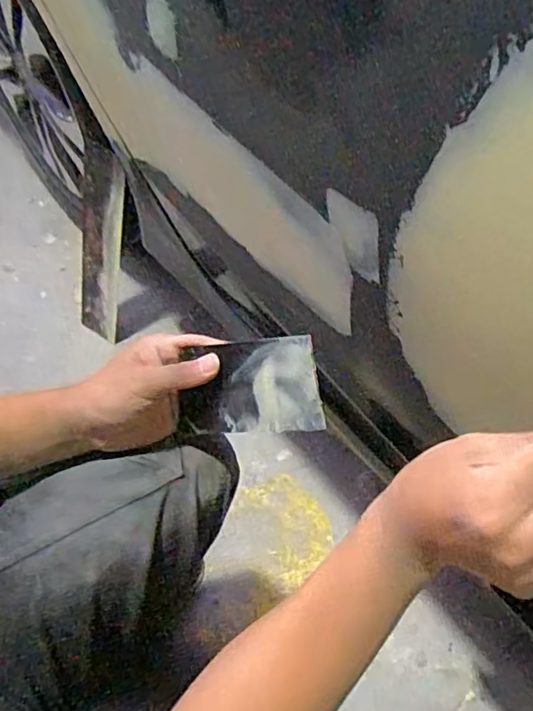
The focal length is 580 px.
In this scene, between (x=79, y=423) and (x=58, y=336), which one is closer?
(x=79, y=423)

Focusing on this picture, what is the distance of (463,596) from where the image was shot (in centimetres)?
77.1

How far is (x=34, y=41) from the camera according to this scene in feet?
3.147

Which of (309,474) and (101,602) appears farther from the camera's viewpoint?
(309,474)

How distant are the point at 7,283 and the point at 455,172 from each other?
1.109m

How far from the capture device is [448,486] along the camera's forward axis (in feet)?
0.937

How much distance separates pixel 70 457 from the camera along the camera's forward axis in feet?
1.574

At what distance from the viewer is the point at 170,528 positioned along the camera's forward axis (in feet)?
1.552

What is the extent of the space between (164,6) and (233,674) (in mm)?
520

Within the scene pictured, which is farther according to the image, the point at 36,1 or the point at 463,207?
the point at 36,1

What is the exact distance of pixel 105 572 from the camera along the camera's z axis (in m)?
0.465

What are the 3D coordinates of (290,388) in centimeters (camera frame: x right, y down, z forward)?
(1.9, 2.7, 43.6)

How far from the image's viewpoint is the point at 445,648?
757 millimetres

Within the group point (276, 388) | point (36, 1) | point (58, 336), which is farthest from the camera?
point (58, 336)

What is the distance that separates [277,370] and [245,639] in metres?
0.189

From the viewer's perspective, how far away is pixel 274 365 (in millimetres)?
436

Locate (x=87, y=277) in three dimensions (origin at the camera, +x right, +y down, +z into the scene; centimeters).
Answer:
(-31.5, -13.3, 107.8)

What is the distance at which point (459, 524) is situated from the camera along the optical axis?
272 mm

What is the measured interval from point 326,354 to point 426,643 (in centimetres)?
46.1

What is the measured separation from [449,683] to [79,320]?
895 millimetres

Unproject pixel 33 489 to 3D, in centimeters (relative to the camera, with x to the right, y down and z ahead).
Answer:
(-18.6, 11.1, 47.7)

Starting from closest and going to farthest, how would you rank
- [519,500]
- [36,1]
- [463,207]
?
[519,500], [463,207], [36,1]

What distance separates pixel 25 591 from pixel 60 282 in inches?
33.85
